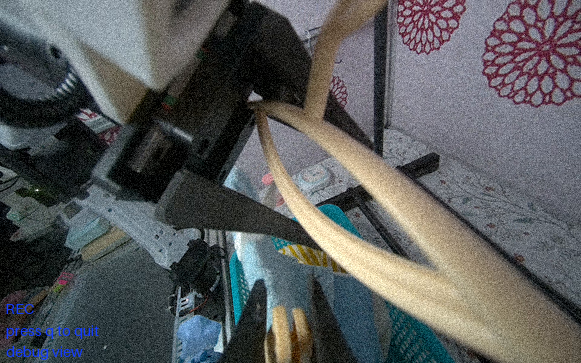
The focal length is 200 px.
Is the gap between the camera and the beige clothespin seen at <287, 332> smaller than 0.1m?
yes
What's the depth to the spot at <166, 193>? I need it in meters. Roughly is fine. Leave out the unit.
0.07
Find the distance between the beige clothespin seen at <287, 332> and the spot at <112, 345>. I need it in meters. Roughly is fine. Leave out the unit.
0.67
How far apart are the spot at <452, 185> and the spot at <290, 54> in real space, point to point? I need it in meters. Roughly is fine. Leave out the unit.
0.64
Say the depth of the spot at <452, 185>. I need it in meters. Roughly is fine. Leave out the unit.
0.54
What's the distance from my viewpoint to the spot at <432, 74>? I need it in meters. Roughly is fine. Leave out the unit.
0.60
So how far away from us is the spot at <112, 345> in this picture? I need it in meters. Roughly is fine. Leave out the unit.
0.48
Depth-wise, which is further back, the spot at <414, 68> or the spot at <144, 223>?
spot at <414, 68>
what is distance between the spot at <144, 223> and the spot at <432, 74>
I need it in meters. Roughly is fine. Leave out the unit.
0.81
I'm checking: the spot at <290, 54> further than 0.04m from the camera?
yes
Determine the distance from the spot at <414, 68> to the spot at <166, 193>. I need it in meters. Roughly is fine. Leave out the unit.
0.80
